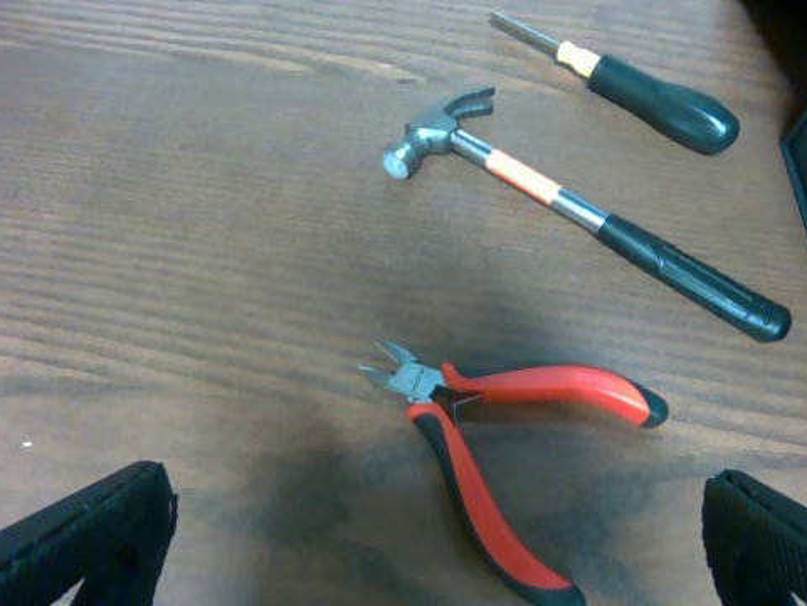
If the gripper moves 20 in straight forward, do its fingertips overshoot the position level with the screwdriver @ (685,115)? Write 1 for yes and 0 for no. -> 1
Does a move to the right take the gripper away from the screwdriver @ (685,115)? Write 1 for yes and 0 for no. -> 0
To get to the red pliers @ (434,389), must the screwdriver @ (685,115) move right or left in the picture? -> left
